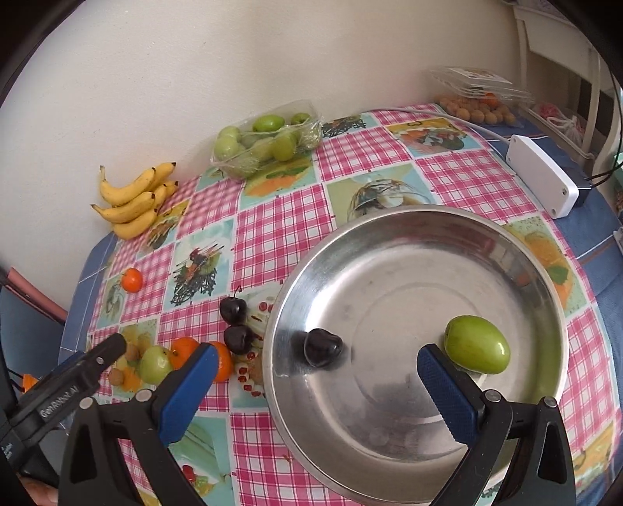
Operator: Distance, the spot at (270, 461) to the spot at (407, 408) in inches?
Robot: 4.6 inches
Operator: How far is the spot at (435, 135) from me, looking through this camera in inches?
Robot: 11.1 inches
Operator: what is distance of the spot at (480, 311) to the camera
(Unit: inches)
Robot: 6.3 inches
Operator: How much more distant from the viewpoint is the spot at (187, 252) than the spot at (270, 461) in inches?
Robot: 6.4 inches
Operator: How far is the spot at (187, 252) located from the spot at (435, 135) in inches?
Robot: 16.0 inches
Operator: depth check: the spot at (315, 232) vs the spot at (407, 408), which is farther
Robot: The spot at (315, 232)
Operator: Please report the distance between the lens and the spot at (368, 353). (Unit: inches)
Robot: 6.9 inches
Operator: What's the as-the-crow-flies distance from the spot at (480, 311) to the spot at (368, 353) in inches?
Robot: 3.9 inches
